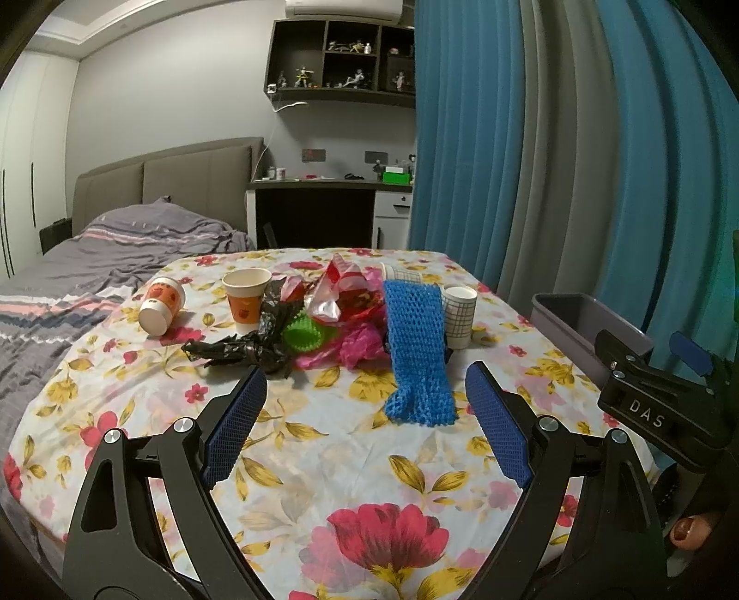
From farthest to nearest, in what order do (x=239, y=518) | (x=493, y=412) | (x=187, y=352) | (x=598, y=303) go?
(x=598, y=303)
(x=187, y=352)
(x=239, y=518)
(x=493, y=412)

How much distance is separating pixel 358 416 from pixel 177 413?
192 mm

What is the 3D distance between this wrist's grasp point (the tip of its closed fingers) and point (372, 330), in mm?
186

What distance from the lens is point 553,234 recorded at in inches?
22.40

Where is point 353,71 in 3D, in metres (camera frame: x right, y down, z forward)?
(-0.091, -1.484, 1.438)

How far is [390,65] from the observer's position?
1.420 m

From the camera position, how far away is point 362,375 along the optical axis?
1.035 feet

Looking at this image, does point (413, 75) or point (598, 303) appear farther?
point (413, 75)

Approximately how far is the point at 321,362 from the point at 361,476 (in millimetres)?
158

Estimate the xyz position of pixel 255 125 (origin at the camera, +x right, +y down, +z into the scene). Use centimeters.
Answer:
(-78.8, -119.4, 161.6)

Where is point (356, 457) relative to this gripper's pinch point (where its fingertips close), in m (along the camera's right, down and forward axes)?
(-0.008, 0.105, 0.083)

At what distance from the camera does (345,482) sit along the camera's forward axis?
190mm

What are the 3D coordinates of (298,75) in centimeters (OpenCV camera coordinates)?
(-46.0, -148.0, 143.2)

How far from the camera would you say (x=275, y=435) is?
0.227 m

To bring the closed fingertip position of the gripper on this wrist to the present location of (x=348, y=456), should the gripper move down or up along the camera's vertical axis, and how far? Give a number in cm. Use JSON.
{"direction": "down", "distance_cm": 10.5}

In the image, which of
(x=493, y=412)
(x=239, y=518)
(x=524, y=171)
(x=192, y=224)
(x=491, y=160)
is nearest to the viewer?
(x=493, y=412)

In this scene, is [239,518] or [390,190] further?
[390,190]

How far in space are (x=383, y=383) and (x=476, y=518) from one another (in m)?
0.182

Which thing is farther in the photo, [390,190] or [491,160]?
[390,190]

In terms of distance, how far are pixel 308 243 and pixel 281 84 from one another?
112.6 centimetres

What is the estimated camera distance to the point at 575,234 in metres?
0.500

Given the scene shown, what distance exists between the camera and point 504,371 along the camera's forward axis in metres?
0.329

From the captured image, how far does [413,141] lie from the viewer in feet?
6.138

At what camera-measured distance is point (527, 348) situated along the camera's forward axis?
0.377 metres

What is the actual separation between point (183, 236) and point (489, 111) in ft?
5.098

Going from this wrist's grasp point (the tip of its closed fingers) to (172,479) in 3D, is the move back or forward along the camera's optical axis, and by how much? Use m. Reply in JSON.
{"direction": "back", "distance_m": 0.084}

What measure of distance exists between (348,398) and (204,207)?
1.720 meters
